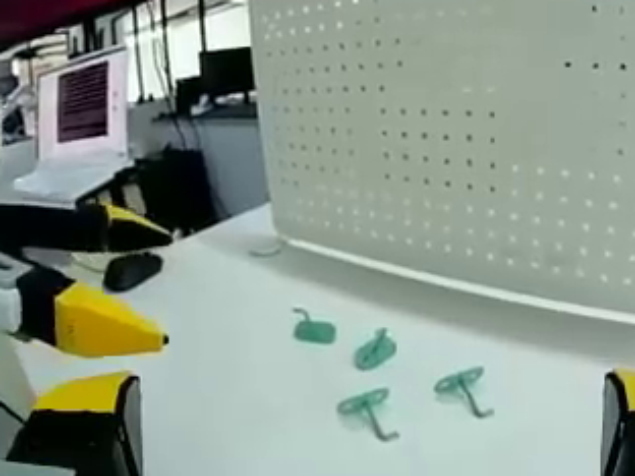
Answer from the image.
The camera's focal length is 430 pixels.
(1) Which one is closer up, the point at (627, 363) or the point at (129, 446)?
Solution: the point at (129, 446)
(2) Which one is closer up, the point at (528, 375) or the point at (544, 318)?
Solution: the point at (528, 375)
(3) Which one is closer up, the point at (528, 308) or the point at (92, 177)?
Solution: the point at (528, 308)
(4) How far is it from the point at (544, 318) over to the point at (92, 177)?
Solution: roughly 30.7 inches
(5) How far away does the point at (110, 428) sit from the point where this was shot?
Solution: roughly 3.2 inches
